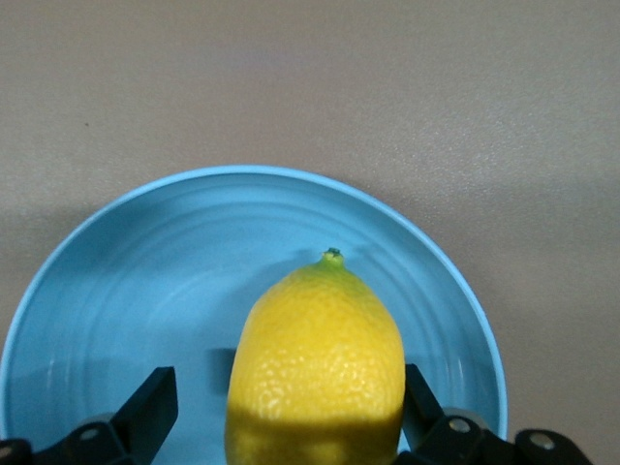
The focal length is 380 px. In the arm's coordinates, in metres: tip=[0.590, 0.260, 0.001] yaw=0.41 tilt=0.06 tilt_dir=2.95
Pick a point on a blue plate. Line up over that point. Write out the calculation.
Blue plate: at (153, 285)
Going straight down, the gripper lands at: (287, 370)
Error right in the image ≈ -0.055 m
Error up in the image ≈ 0.039 m
Image right, in the arm's axes = (cos(yaw), sin(yaw)) = (cos(0.41), sin(0.41)) = (0.917, 0.399)
Image up, in the arm's axes = (-sin(yaw), cos(yaw)) = (-0.399, 0.917)
Move = error right × image right + error up × image up = -0.055 × (0.917, 0.399) + 0.039 × (-0.399, 0.917) = (-0.066, 0.014) m
New position = tip + move = (0.590, 0.260) + (-0.066, 0.014) = (0.524, 0.274) m
Distance to move = √((-0.066)² + 0.014²) = 0.067 m
Already lined up (within 0.02 m)? 0.067 ≥ 0.02, so no
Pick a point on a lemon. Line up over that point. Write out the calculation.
Lemon: at (317, 387)
Going straight down, the gripper lands at: (287, 370)
Error right in the image ≈ 0.015 m
Error up in the image ≈ 0.022 m (as if seen from straight overhead; perspective puts the point's pixel below the landing spot)
Image right, in the arm's axes = (cos(yaw), sin(yaw)) = (cos(0.41), sin(0.41)) = (0.917, 0.399)
Image up, in the arm's axes = (-sin(yaw), cos(yaw)) = (-0.399, 0.917)
Move = error right × image right + error up × image up = 0.015 × (0.917, 0.399) + 0.022 × (-0.399, 0.917) = (0.005, 0.026) m
New position = tip + move = (0.590, 0.260) + (0.005, 0.026) = (0.595, 0.286) m
Distance to move = √(0.005² + 0.026²) = 0.026 m
Already lined up (within 0.02 m)? 0.026 ≥ 0.02, so no
